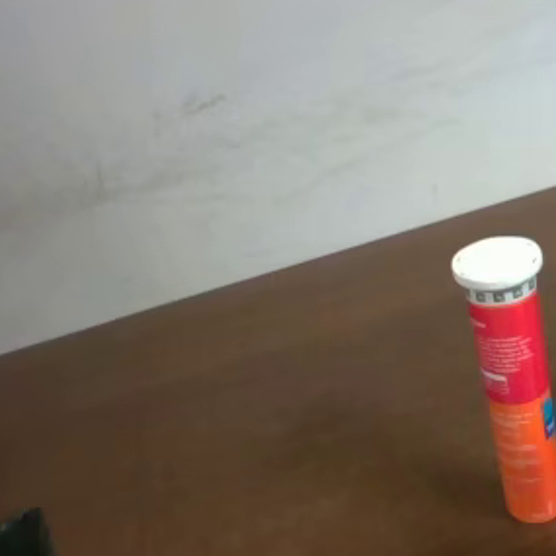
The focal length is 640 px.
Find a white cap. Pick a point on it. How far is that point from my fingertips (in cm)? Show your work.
Where the fingertips would meet: pixel (360, 538), depth ≈ 9.5 cm
White cap: pixel (496, 262), depth ≈ 24.0 cm
Ahead = object depth − fingertip depth = 24.0 − 9.5 = 14.5 cm
Right of the fingertips ≈ 5.0 cm
Down from the fingertips ≈ -5.3 cm
Total distance = √(ahead² + right² + down²) = √(14.5² + 5.0² + (-5.3)²) = 16.2 cm
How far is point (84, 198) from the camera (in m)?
0.572
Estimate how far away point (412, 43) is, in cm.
56.0
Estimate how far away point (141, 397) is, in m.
0.495
